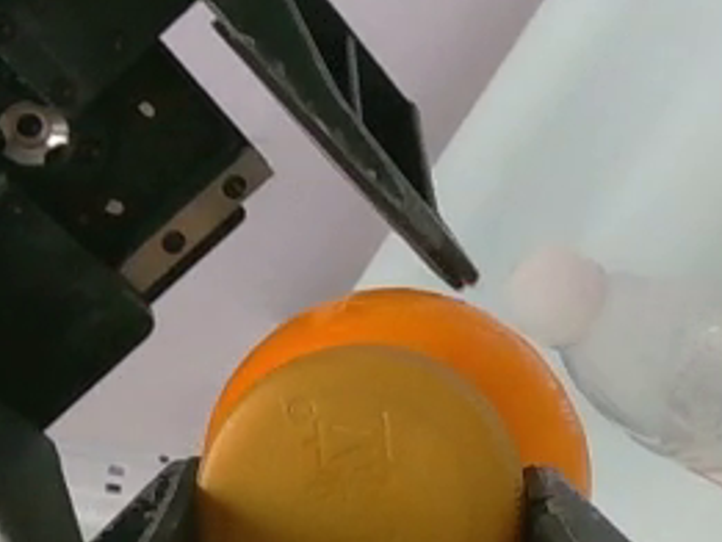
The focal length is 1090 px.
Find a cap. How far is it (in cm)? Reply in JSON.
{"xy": [560, 283], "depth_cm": 36.6}
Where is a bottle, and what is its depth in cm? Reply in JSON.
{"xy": [701, 385], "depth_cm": 39.1}
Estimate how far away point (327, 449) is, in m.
0.13
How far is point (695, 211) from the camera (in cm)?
63.5
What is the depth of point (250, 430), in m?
0.13
